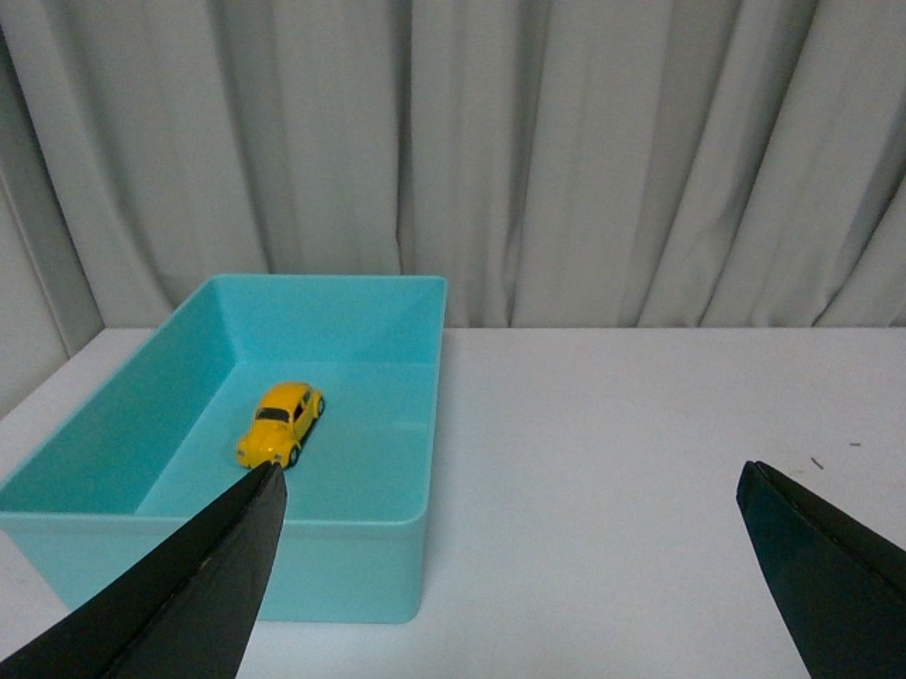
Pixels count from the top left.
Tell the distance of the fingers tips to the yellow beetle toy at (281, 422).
Looks like 372 mm.
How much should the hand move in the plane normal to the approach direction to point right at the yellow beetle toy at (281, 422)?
It's 143 mm to the left and 203 mm down.
